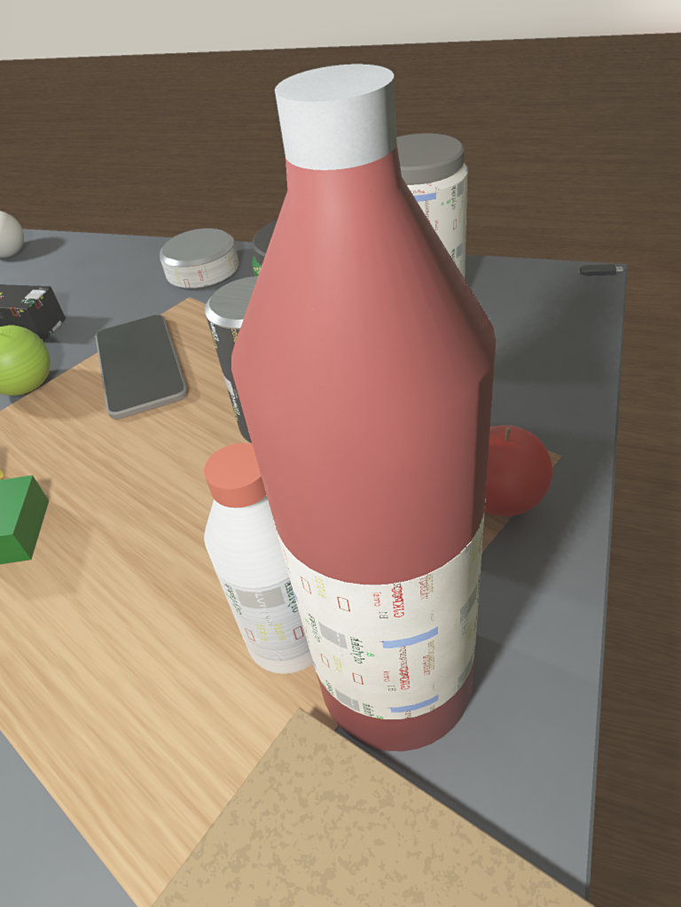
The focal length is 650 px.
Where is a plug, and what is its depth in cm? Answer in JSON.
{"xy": [600, 269], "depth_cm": 65.7}
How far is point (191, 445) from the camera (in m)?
0.543
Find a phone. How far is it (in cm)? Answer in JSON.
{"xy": [139, 367], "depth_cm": 61.9}
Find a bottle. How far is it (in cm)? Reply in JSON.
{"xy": [253, 562], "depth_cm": 31.3}
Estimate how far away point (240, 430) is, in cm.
53.3
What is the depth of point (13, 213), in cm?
290.8
